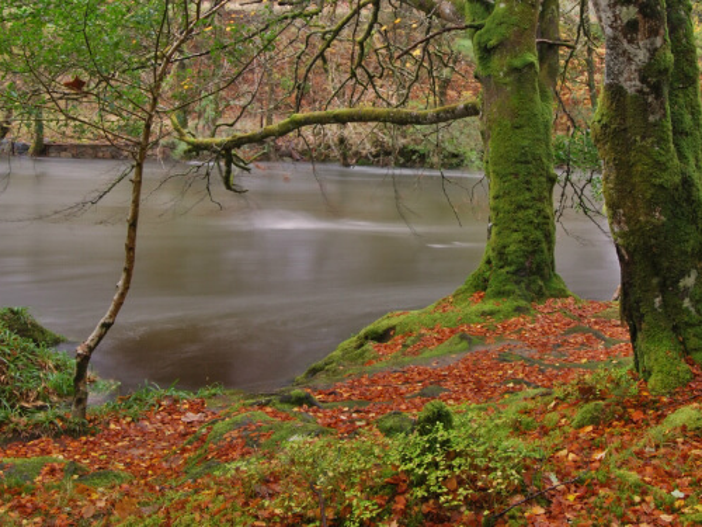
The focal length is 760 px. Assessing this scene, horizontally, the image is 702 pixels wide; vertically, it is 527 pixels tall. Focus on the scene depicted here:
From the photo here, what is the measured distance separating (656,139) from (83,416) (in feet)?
17.8

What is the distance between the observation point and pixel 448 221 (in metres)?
27.9

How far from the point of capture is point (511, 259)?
9976mm

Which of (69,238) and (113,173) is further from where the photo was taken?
(113,173)

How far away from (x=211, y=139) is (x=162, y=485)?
7.05 metres

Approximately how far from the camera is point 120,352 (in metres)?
13.3

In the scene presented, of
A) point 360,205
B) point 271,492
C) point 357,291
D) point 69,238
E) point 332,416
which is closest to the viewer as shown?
point 271,492

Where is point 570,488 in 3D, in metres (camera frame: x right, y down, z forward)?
(1.06, 1.08, 3.54)

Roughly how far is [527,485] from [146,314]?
13.5m

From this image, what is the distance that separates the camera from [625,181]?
15.1ft

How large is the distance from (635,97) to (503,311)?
524 cm

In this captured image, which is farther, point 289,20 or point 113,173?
point 113,173

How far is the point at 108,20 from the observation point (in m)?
7.02

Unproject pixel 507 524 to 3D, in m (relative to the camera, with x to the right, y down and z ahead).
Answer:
(0.69, 1.15, 3.26)

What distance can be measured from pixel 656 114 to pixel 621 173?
1.39 feet

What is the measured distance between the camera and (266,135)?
1091 cm

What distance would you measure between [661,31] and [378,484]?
3.11 m

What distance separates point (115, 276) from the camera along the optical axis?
19.8 m

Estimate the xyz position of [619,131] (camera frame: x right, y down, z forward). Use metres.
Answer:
(1.68, -0.83, 4.57)

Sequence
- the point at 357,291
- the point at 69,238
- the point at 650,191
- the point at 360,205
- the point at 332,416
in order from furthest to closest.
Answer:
the point at 360,205 → the point at 69,238 → the point at 357,291 → the point at 332,416 → the point at 650,191

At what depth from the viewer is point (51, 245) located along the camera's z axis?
23.3m

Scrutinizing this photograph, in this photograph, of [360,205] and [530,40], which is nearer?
[530,40]

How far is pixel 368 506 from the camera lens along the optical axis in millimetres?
3342
